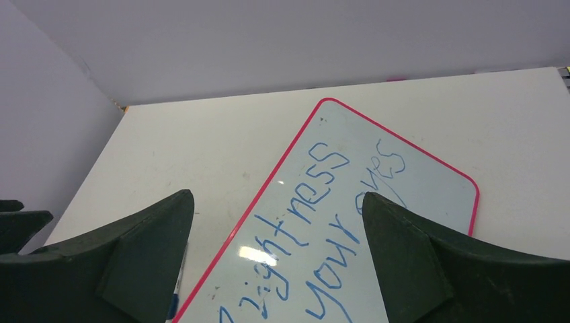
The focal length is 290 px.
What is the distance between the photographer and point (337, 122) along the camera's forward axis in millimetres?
474

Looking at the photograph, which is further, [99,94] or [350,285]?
[99,94]

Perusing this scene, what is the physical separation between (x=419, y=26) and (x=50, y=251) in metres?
0.669

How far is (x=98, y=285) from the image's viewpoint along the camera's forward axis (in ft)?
0.231

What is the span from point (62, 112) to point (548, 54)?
3.784ft

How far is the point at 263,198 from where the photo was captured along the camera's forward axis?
39.1 centimetres

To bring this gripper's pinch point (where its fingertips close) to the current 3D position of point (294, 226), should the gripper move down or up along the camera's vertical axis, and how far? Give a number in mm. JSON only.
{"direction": "down", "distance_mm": 67}

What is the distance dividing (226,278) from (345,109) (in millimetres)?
320

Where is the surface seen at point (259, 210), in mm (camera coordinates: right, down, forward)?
(-30, 65, 382)

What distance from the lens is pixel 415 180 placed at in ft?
1.482

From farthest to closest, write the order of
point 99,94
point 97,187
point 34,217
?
point 99,94, point 97,187, point 34,217

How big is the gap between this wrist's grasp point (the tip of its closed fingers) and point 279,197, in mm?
249

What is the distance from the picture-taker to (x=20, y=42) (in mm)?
694

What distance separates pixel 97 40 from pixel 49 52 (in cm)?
13.7

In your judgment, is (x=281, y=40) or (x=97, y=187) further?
(x=97, y=187)

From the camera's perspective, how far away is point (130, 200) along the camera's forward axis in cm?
69.6

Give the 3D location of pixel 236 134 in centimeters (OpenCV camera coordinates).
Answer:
(-11.5, -6.5, 72.5)

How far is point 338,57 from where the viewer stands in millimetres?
671

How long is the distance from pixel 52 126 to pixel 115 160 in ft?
0.576

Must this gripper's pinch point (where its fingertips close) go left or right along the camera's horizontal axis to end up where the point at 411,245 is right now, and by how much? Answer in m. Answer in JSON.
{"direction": "right", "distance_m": 0.044}

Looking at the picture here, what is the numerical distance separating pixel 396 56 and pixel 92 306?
27.53 inches

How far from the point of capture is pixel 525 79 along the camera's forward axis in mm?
582

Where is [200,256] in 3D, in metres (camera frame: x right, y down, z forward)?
(-0.157, 0.182, 0.557)

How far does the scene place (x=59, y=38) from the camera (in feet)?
2.479

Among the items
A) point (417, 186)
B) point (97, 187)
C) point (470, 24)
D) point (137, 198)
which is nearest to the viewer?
point (417, 186)

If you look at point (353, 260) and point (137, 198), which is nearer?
point (353, 260)

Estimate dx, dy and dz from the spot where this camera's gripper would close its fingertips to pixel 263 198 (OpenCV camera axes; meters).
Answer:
(-0.022, 0.032, 0.241)
